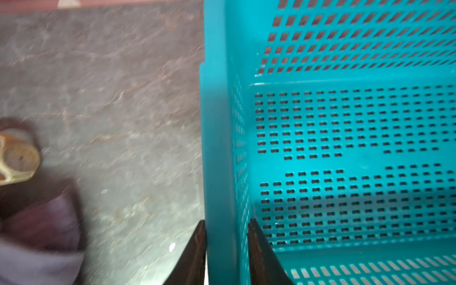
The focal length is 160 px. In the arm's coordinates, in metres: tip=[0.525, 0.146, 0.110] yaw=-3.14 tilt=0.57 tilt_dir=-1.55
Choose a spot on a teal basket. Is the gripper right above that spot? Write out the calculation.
Teal basket: pixel (216, 123)
Spot straight below the gripper: (223, 230)
Gap right in the image ≈ -0.003 m
Gap up in the image ≈ 0.056 m
Image right, in the arm's axes = (cos(yaw), sin(yaw)) = (cos(-3.14), sin(-3.14)) = (-1.000, -0.002)
Image up, in the arm's axes = (-sin(yaw), cos(yaw)) = (0.002, -1.000)
Move = gap right × image right + gap up × image up = -0.003 × (-1.000, -0.002) + 0.056 × (0.002, -1.000) = (0.003, -0.056) m
New position = tip + move = (0.525, 0.146) + (0.003, -0.056) = (0.528, 0.090) m
Length of the move = √(0.003² + (-0.056)²) = 0.056 m
Lined up (within 0.02 m)? 0.056 ≥ 0.02, so no
